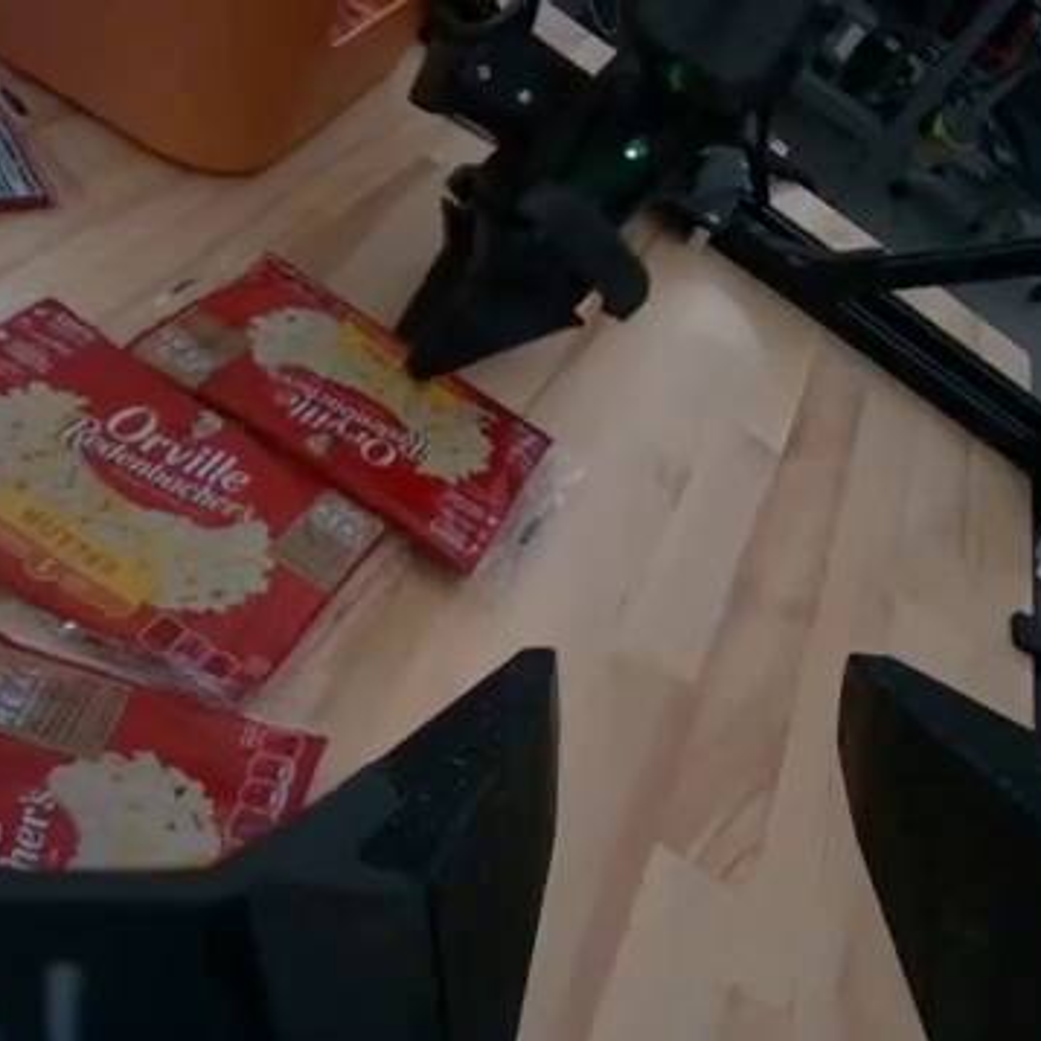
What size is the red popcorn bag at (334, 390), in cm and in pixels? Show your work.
True size ≈ 17.0 cm
Edge pixels: (201, 300), (529, 522)
Apparent size = √((529 - 201)² + (522 - 300)²) = 396 px
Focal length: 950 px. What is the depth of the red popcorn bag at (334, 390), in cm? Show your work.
Depth = focal length × true size / apparent size = 950 × 17.0 / 396 = 40.8 cm
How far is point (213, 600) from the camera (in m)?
0.330
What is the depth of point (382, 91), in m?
0.585
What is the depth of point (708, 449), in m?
0.539
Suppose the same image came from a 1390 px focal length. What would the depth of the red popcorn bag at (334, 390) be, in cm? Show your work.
Depth = focal length × true size / apparent size = 1390 × 17.0 / 396 = 59.7 cm
